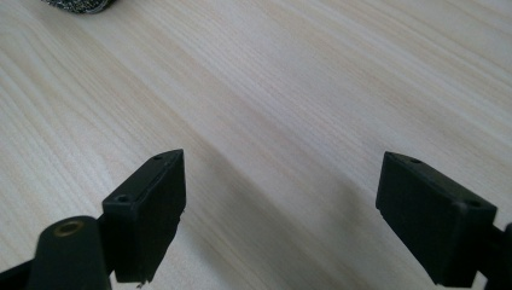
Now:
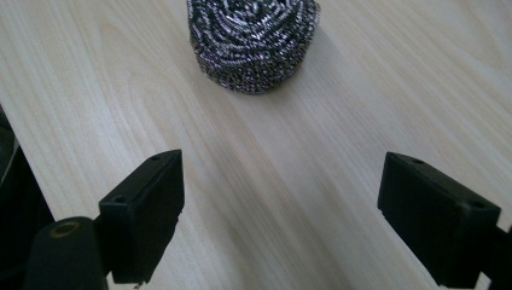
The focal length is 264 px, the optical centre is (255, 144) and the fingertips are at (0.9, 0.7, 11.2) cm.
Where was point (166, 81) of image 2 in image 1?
[16, 22]
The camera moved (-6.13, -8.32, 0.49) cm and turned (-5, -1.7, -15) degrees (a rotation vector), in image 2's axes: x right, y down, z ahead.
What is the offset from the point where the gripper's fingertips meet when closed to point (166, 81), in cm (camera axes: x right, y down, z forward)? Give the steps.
Same point in image 1: (16, 22)
Lens distortion: small
With the camera's turn undone = (16, 22) rotated by (5, 1.7, 15) degrees = (61, -63)
Parallax in y = -63 − 81 = -144 px
Pixels from centre = -63 − 144 = -207 px
Depth = (focal length × move down − pixels from centre × move ahead) / parallax = (264 × (-8.32) − (-207) × 0.49) / (-144) = (-2196.48 − (-101.43)) / (-144) = -2095.05 / (-144) = 14.5 cm
Right of the camera = (x − centre x) × depth / focal length = (166 − 255) × 14.5 / 264 = -4.9 cm
Down from the camera = (y − centre y) × depth / focal length = (81 − 144) × 14.5 / 264 = -3.5 cm
Offset = (right, down, depth) − fingertips = (-4.9, -3.5, 14.5) − (0.9, 0.7, 11.2) = (-5.8, -4.2, 3.3) cm
Would the fingertips close on that exact spot? no
